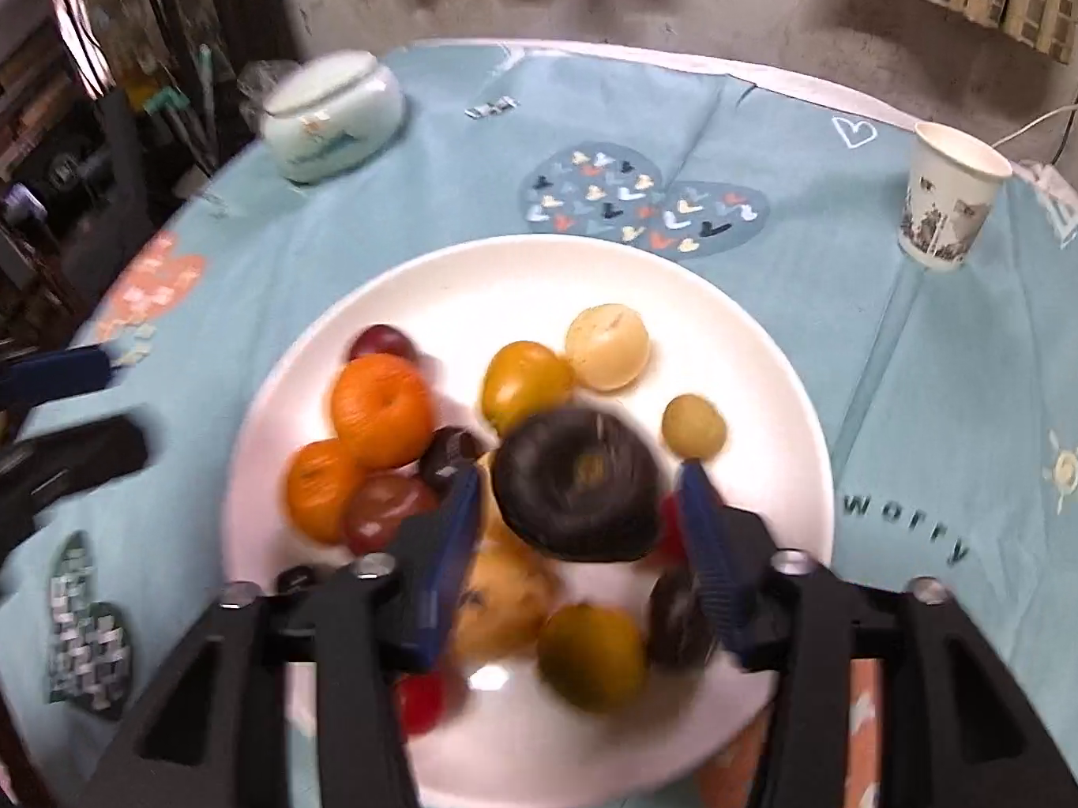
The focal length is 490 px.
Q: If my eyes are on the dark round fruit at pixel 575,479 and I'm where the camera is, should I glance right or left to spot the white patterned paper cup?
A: Right
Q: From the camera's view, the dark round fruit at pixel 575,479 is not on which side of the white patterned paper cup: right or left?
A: Right
